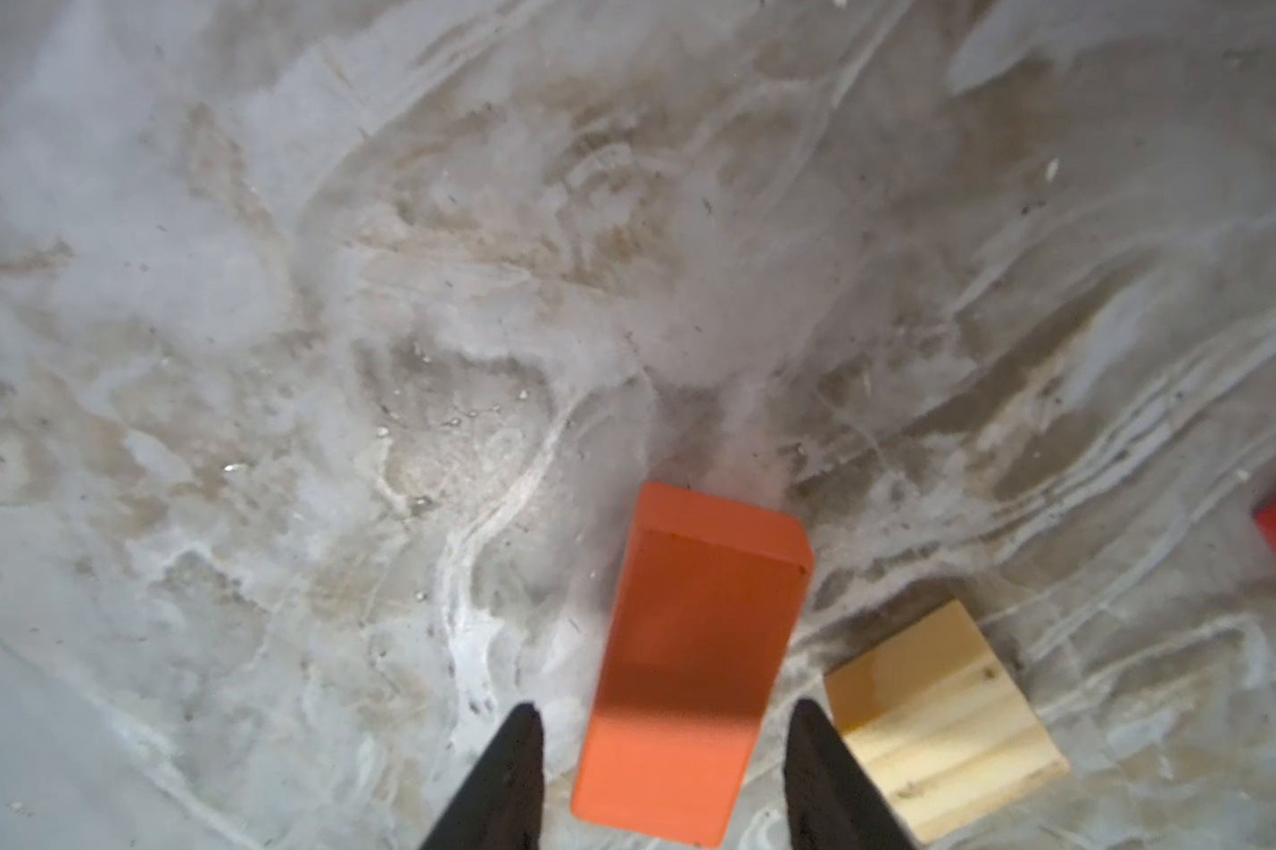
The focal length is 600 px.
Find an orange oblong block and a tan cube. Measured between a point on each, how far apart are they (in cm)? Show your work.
Orange oblong block: pixel (717, 558), depth ≈ 9.5 cm
Tan cube: pixel (938, 722), depth ≈ 10.4 cm
Gap across the image ≈ 4.8 cm
Depth gap = 10.4 - 9.5 = 0.9 cm
Total distance = √(gap across the image² + depth gap²) = √(4.8² + 0.9²) = 4.9 cm
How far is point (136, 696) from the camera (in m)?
0.128
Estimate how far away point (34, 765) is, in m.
0.134
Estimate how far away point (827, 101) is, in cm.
9.0
